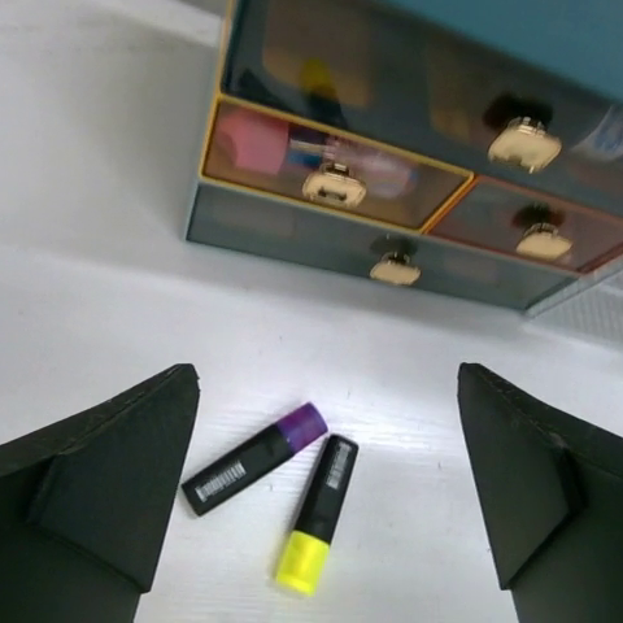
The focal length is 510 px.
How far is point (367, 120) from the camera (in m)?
0.285
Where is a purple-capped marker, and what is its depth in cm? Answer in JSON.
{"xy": [256, 457], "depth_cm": 33.8}
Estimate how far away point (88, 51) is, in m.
0.433
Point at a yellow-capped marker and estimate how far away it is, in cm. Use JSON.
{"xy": [318, 514], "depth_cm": 33.8}
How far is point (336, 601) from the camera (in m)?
0.334
